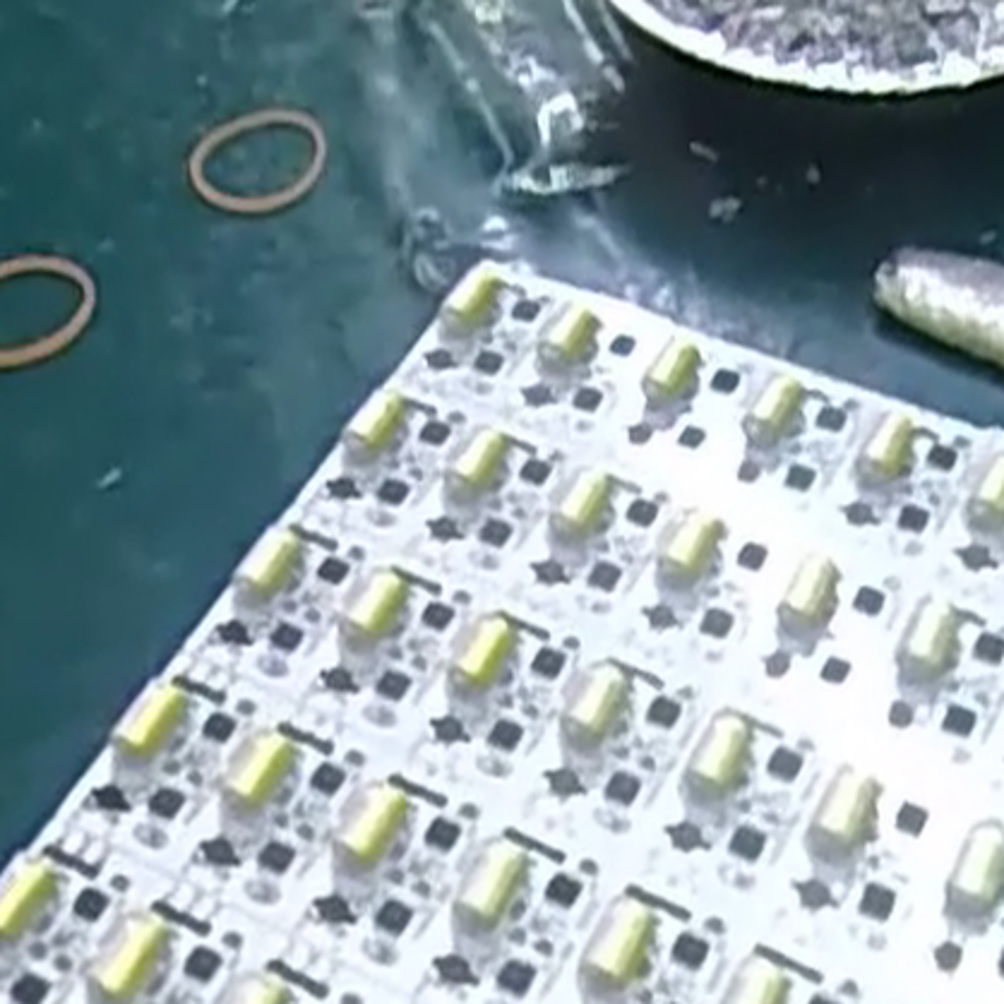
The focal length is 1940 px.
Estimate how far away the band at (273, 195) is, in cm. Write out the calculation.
Edge pixels: (186, 162), (327, 161)
Actual size ≈ 3.1 cm
Size in the image = √((327 - 186)² + (162 - 161)²) = 141 px
Distance = focal length × actual size / size in the image = 1940 × 3.1 / 141 = 42.7 cm
